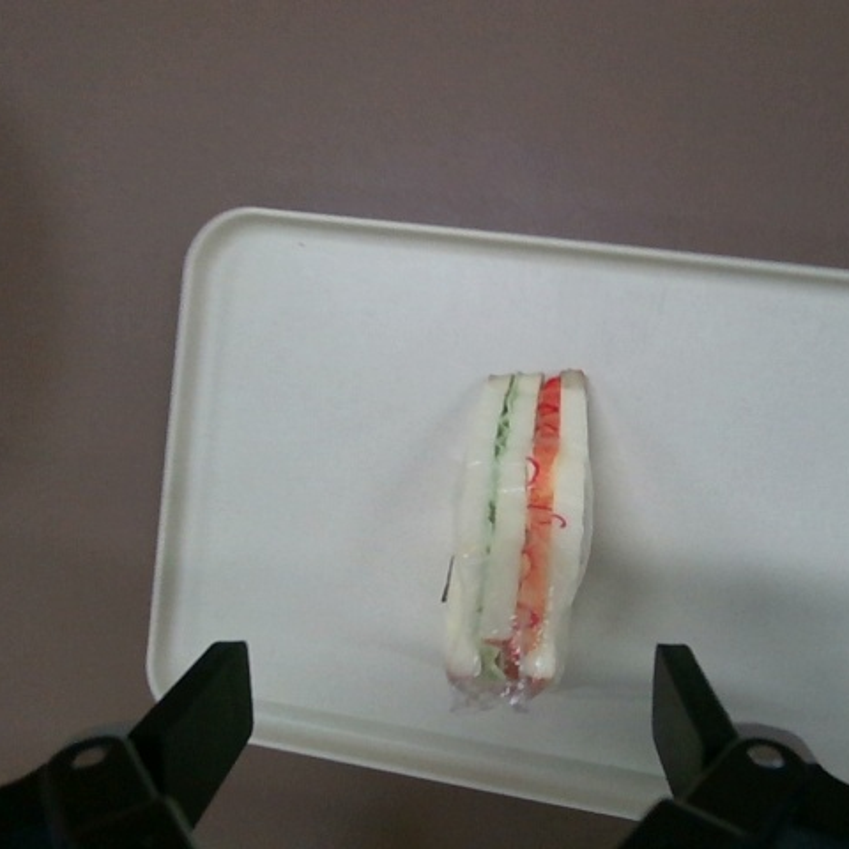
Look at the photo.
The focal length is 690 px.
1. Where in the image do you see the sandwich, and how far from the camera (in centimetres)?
column 517, row 526, 26 centimeters
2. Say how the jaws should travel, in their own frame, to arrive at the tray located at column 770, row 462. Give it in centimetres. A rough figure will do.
14 centimeters right, then 1 centimeter up, then 16 centimeters forward
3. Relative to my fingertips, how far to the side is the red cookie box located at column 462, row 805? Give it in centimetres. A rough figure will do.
no red cookie box in view
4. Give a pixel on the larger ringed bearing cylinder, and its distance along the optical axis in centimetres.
not visible
